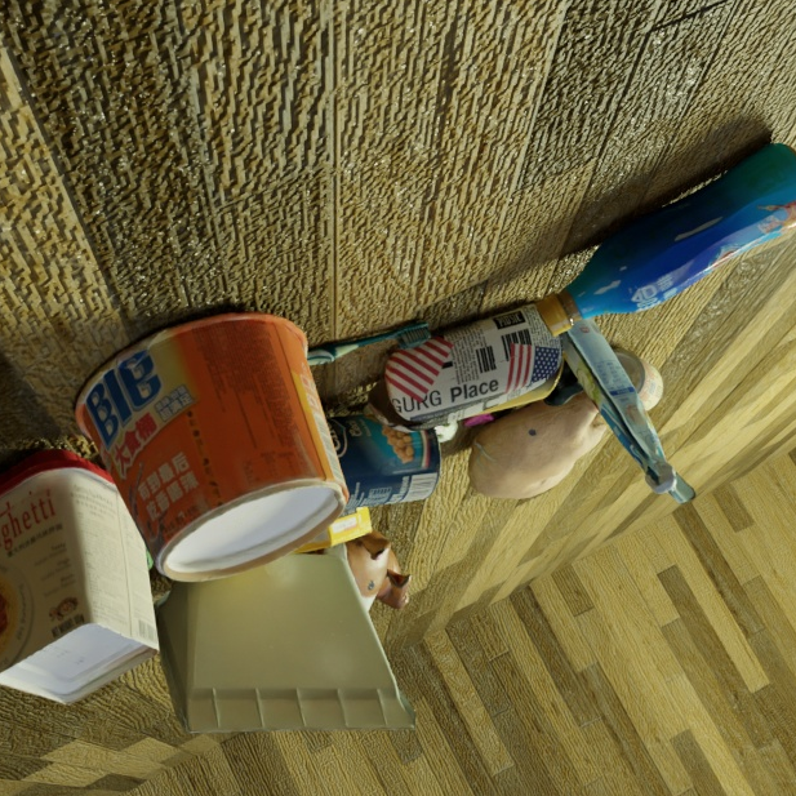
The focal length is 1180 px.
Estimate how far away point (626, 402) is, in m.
0.971
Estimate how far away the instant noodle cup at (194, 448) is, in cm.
71.6
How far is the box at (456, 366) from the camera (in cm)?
93.1
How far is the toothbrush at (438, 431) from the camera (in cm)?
106.6
